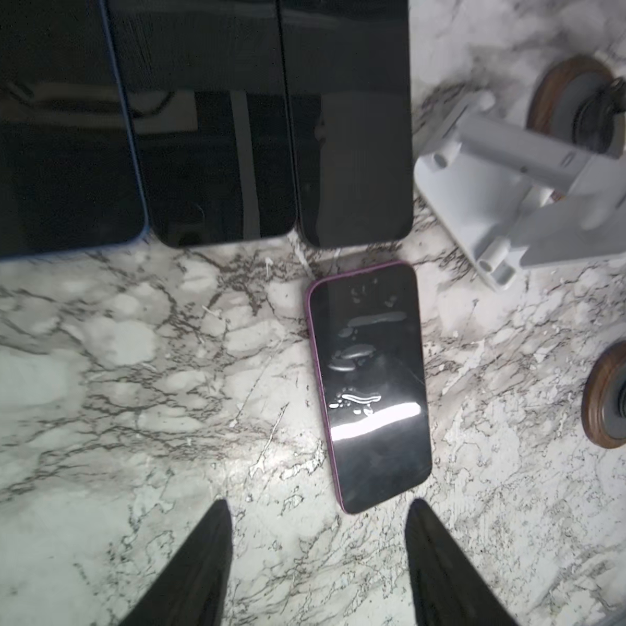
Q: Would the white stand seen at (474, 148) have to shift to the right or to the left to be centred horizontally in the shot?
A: Left.
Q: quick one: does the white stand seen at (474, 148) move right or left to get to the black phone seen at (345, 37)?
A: Left.
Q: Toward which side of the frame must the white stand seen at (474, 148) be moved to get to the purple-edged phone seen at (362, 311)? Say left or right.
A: Left.
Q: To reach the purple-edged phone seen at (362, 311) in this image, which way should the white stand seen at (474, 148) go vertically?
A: Down.
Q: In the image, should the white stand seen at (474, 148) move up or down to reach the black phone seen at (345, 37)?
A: Up.
